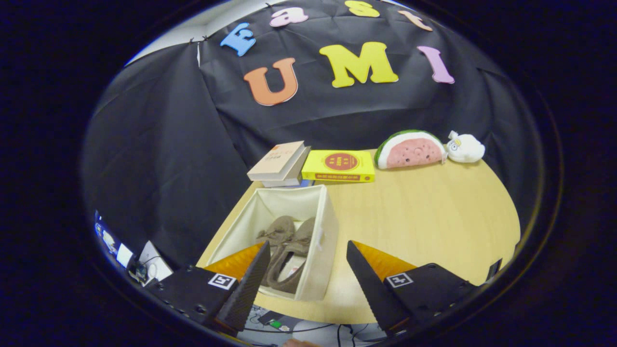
Prompt: What's the depth to the yellow book at 340,166? Tell me briefly.
Response: Around 0.571 m.

Prompt: what is distance of the watermelon plush at 409,149 to the camera
Tell me briefly.
Response: Roughly 0.488 m.

Prompt: What's the camera depth reading for the storage box at 320,241? Tell me briefly.
Response: That's 0.240 m.

